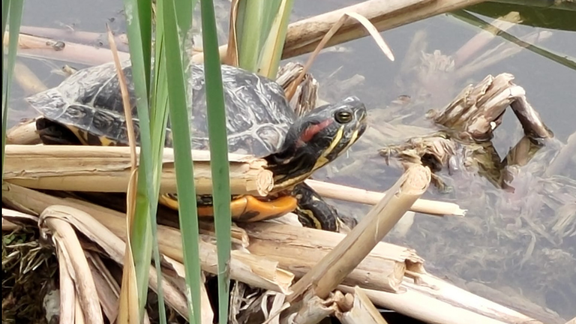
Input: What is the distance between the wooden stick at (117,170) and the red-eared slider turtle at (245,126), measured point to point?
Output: 4.3 in
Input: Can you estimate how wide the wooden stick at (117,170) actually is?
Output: 1.1 in
